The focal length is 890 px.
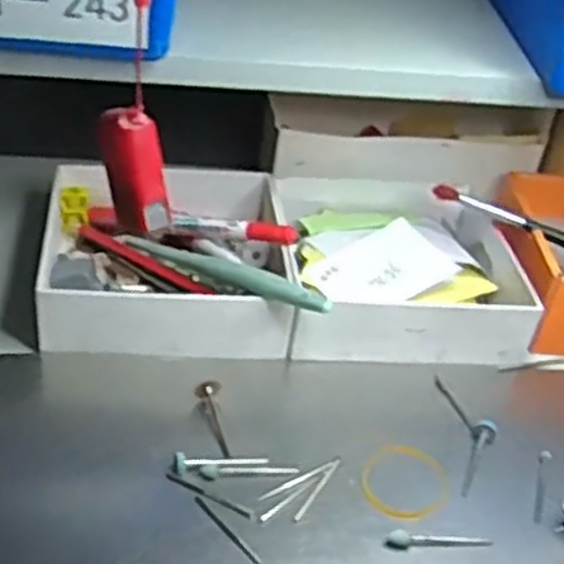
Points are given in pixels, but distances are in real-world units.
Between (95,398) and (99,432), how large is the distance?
0.025 metres

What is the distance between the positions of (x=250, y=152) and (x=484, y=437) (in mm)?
303

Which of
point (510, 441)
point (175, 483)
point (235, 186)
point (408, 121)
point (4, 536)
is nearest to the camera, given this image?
point (4, 536)

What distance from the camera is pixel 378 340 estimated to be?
47.0 cm

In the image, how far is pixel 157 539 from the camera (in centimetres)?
36.3

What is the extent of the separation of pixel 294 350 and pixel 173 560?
0.498ft

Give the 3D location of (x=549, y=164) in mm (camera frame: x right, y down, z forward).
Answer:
(170, -74, 588)

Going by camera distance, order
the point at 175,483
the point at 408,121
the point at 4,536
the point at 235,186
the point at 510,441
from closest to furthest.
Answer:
the point at 4,536, the point at 175,483, the point at 510,441, the point at 235,186, the point at 408,121

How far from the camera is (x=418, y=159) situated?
56.9 cm

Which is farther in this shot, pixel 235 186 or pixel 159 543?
pixel 235 186

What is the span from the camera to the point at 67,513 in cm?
37.0

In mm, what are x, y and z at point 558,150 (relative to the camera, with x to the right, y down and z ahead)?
(171, -80, 572)

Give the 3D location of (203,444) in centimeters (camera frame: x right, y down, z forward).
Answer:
(-3.7, 7.7, 41.3)

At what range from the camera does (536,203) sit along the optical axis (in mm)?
562

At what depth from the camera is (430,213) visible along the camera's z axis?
584 millimetres

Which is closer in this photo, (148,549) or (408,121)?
(148,549)

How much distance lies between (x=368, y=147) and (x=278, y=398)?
179 mm

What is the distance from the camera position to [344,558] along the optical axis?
0.368 meters

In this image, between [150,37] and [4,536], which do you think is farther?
[150,37]

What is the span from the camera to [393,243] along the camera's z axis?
517 mm

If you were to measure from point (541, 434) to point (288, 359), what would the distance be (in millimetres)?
134

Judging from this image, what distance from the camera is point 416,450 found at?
0.432 m

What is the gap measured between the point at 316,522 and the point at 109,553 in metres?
0.090
